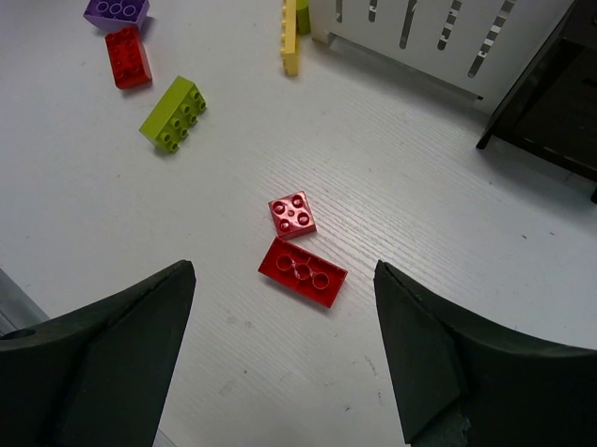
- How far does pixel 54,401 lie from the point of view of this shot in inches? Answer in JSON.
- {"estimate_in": 2.5}
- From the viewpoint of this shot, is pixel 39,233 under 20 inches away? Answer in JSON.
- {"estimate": true}
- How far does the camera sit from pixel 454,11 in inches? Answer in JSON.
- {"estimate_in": 10.2}
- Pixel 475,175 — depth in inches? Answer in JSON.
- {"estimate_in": 12.4}
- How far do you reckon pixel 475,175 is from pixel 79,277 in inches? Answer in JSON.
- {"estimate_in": 14.2}
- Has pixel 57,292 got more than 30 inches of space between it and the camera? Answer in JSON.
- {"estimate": false}
